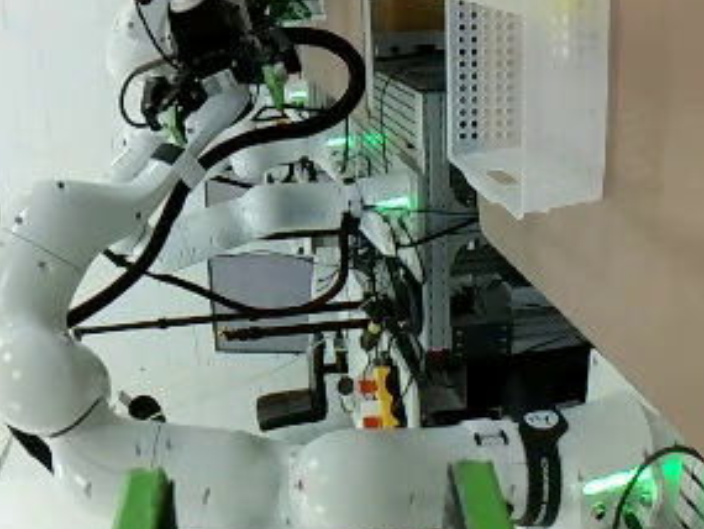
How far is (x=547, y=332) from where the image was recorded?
7.181ft

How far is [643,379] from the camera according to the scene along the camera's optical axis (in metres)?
0.67

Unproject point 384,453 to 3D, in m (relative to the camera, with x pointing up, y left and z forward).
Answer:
(-0.183, -0.033, 0.857)

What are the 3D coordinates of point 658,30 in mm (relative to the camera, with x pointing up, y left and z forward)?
(162, -216, 590)

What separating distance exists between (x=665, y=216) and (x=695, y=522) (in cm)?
38.3

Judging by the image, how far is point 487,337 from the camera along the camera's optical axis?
2108 millimetres

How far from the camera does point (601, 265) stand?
2.383ft

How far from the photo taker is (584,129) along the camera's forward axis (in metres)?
0.69

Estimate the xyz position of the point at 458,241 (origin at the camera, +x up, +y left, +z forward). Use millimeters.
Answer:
(51, -232, 1945)

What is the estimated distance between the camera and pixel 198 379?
4584mm

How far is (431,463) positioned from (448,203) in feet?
3.56

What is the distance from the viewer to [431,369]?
2.47 meters

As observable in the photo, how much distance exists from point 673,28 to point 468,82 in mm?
307

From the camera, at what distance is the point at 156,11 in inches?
32.96

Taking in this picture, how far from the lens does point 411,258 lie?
201.6 cm
